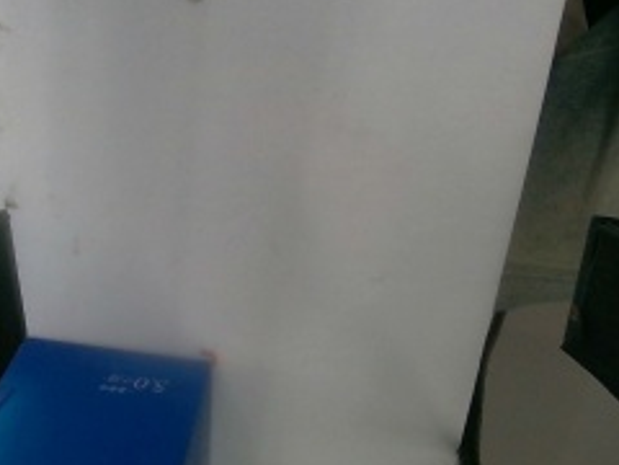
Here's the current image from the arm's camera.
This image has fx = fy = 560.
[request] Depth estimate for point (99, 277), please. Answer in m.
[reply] Approximately 0.296 m.
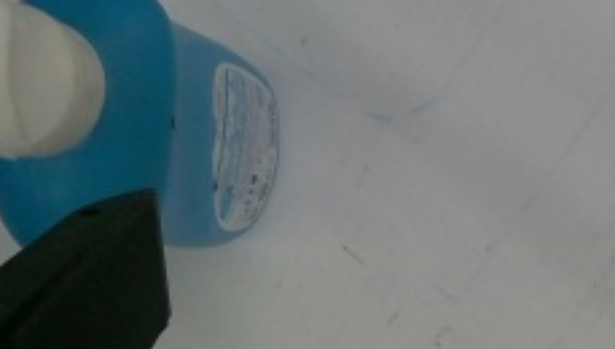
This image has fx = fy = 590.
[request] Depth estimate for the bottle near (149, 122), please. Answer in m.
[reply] Approximately 0.162 m.
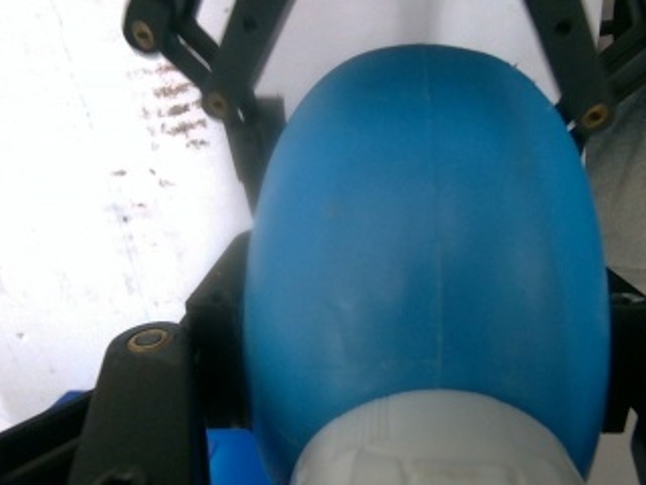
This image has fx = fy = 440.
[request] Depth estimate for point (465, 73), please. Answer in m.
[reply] Approximately 0.075 m.
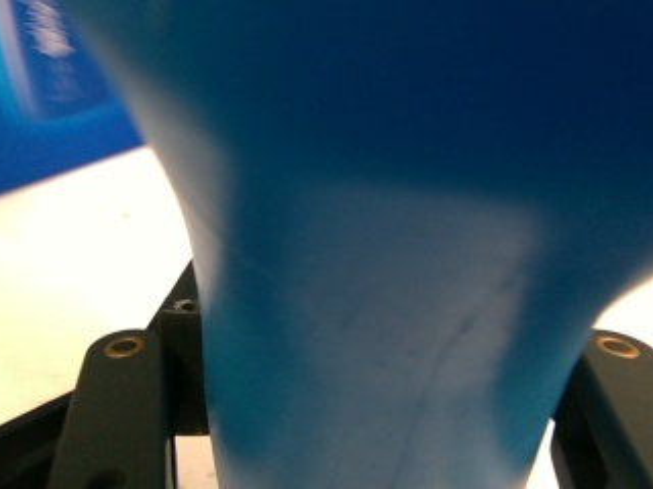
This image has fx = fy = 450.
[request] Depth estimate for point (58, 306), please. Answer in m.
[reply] Approximately 0.240 m.
